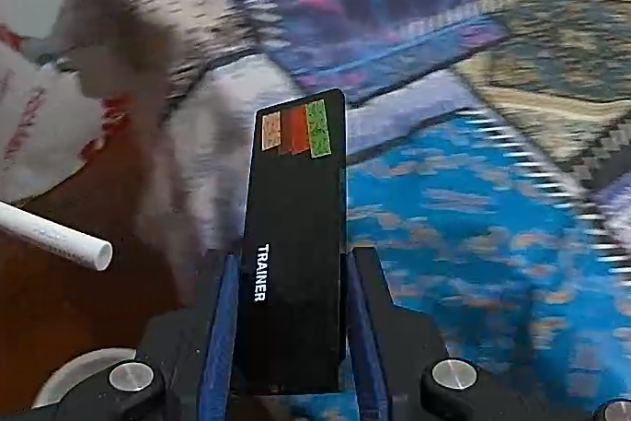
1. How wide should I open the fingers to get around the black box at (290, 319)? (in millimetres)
23 millimetres.
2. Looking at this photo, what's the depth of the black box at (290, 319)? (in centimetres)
11.5 centimetres.
